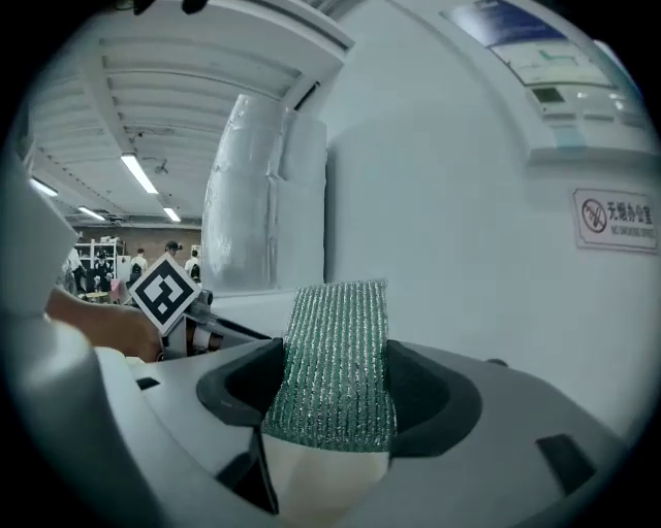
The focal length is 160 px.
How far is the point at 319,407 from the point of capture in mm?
66

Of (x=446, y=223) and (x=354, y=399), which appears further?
(x=446, y=223)

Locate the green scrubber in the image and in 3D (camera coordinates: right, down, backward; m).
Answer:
(341, 331), at (0.006, 0.044, -0.096)

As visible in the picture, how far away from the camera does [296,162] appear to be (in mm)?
447

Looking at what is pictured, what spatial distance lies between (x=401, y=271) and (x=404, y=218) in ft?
0.455

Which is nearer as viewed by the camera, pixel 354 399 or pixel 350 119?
pixel 354 399

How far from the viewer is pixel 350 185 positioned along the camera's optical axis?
51.0 centimetres

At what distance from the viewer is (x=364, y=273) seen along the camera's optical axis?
0.460m

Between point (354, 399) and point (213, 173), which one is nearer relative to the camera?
point (354, 399)

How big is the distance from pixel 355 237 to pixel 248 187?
345 millimetres

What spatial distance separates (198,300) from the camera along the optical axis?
0.170m

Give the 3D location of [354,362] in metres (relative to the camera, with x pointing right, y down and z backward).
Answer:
(0.013, 0.058, -0.081)

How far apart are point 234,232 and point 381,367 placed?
397 millimetres

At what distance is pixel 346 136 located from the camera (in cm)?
52.8

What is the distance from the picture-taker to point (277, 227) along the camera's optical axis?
0.408 m

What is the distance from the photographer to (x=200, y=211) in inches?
122.67

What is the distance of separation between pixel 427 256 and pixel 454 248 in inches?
2.56

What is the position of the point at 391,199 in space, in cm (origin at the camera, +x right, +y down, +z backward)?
(16.4, -17.8, -39.8)
